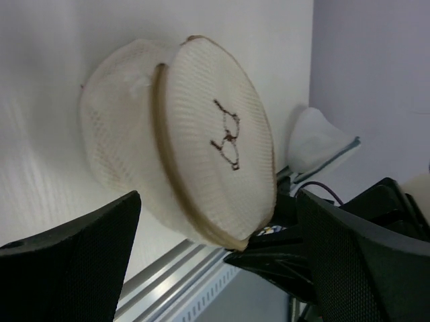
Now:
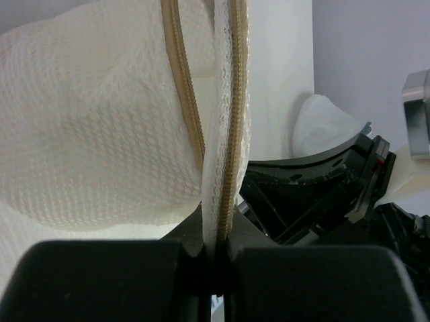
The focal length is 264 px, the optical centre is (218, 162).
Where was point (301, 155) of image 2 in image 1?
[295, 162]
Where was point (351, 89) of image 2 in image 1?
[340, 107]
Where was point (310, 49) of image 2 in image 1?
[308, 67]
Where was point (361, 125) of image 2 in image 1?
[350, 139]
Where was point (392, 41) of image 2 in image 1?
[379, 67]
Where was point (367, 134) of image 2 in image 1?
[356, 147]
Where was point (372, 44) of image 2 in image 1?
[362, 68]
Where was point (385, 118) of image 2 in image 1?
[370, 136]
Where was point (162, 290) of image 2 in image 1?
on the gripper
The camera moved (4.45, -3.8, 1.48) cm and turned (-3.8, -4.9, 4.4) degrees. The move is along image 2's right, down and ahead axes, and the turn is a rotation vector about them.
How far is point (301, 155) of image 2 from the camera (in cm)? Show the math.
Match in image 1: (295, 162)
Lens distortion: small
With the camera's turn undone = (295, 162) rotated by (3.8, 4.9, -4.4) degrees = (320, 137)
Shift in x = 320 - 301 = 19 px
Pixels from centre = 320 - 218 = 102 px
Depth = (focal length × move right - pixels from centre × move ahead) / shift = (264 × 4.45 - 102 × 1.48) / 19 = (1174.8 - 150.96) / 19 = 1023.84 / 19 = 53.9 cm
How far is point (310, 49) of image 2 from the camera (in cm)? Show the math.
Match in image 1: (308, 67)
Lens distortion: small
With the camera's turn undone = (308, 67) rotated by (3.8, 4.9, -4.4) degrees = (328, 35)
Shift in x = 328 - 310 = 18 px
Pixels from centre = 328 - 218 = 110 px
Depth = (focal length × move right - pixels from centre × move ahead) / shift = (264 × 4.45 - 110 × 1.48) / 18 = (1174.8 - 162.8) / 18 = 1012 / 18 = 56.2 cm
